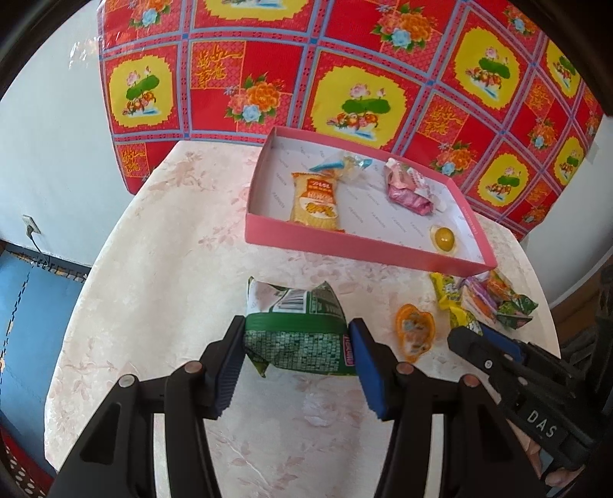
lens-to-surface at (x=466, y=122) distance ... 8.6 in.
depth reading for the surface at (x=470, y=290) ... 7.5 in.
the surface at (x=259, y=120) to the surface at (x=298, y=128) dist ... 2.0 in.
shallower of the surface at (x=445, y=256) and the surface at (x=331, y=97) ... The surface at (x=445, y=256).
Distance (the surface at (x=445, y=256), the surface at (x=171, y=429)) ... 9.0 in.
